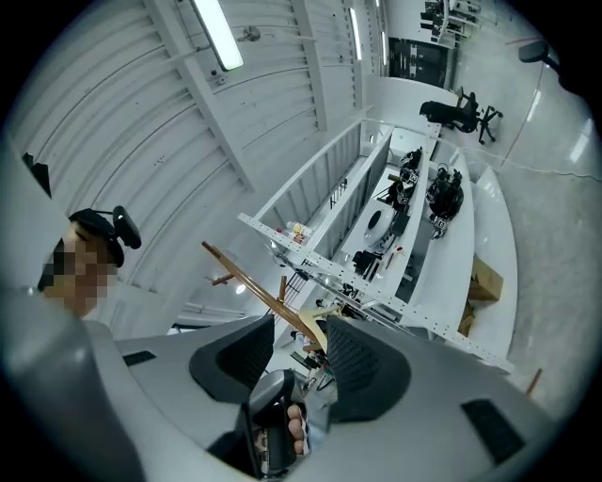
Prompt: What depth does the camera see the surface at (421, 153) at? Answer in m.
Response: Looks like 1.092m.

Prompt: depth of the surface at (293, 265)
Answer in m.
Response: The depth is 1.271m.

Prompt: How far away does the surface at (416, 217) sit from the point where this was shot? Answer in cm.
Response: 63.4cm, roughly.

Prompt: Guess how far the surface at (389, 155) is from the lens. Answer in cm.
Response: The camera is 157.4cm from the surface at (389, 155).

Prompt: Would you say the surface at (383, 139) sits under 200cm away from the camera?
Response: yes

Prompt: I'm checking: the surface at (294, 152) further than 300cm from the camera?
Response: no

